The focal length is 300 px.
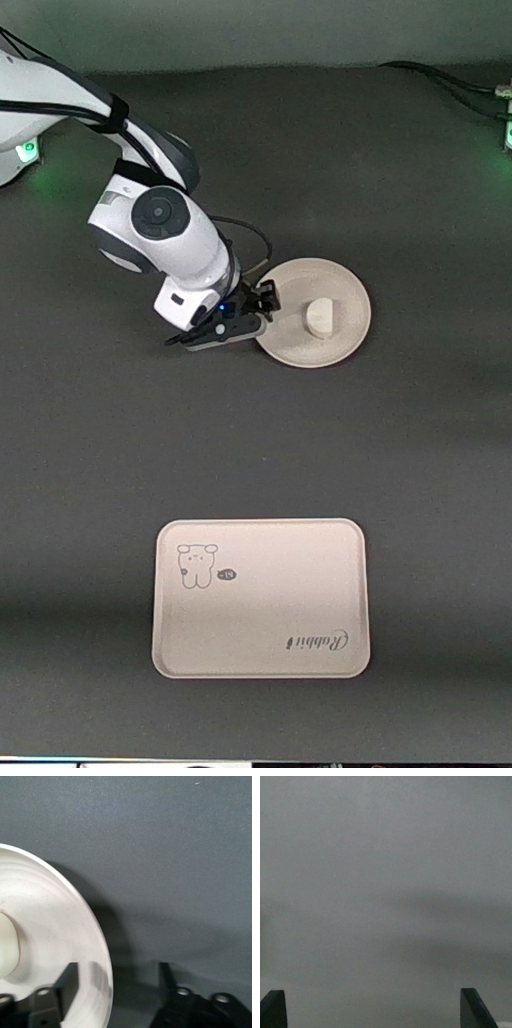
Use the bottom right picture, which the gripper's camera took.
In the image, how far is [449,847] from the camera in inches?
19.28

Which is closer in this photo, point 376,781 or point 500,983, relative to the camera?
point 376,781

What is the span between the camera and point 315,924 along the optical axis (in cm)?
54.7

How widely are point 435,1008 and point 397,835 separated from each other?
33.0cm

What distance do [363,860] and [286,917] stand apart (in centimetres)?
17.8

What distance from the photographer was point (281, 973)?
0.580 metres

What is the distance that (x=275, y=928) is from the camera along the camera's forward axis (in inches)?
21.92

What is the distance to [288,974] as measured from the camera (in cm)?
58.0

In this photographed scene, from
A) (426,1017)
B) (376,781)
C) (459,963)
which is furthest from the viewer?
(426,1017)

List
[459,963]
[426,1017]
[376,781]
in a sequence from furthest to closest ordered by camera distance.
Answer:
[426,1017]
[459,963]
[376,781]

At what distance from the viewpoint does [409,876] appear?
50.9cm

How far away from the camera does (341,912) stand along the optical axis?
53.7 cm

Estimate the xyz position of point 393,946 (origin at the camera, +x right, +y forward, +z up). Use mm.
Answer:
(13, 544, -80)

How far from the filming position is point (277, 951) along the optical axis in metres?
0.569

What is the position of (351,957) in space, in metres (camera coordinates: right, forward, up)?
(-0.065, 0.558, -0.103)

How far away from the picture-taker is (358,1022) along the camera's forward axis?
0.592 meters

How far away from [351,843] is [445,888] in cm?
17.8

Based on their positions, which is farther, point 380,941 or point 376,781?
point 380,941

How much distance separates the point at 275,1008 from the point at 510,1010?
526 mm

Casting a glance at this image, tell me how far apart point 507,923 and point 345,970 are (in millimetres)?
305

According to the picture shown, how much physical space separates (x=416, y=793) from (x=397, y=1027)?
1.425 feet

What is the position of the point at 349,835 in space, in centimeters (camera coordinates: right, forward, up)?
(-6.1, 50.0, 11.2)

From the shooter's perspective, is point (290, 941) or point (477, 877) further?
point (290, 941)
